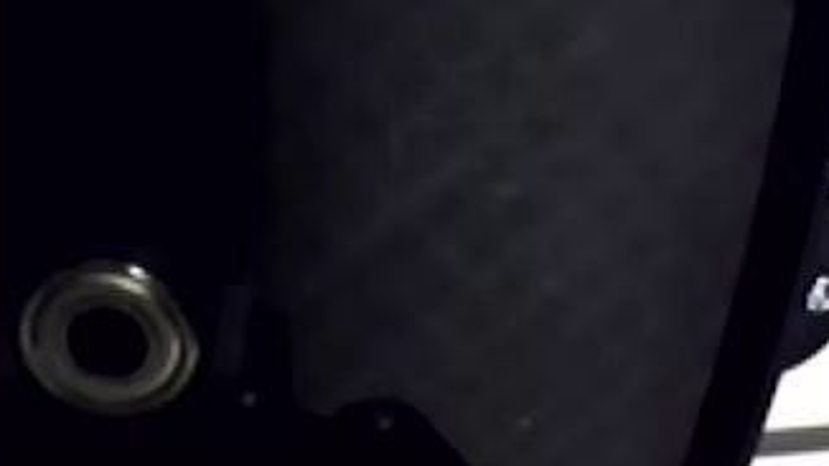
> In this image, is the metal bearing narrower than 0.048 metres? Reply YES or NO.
YES.
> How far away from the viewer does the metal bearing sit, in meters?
0.178
